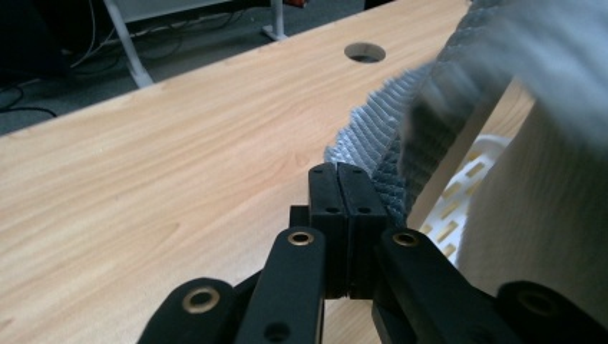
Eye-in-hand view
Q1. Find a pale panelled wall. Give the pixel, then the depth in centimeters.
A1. I don't see any pale panelled wall in this image.

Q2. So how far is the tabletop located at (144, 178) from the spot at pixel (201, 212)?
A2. 5.8 centimeters

